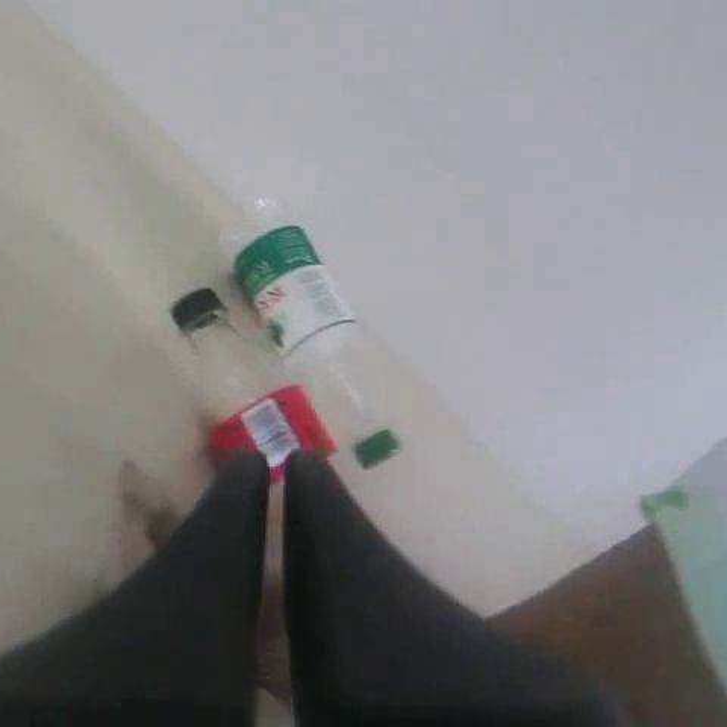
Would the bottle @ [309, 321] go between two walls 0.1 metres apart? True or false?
True.

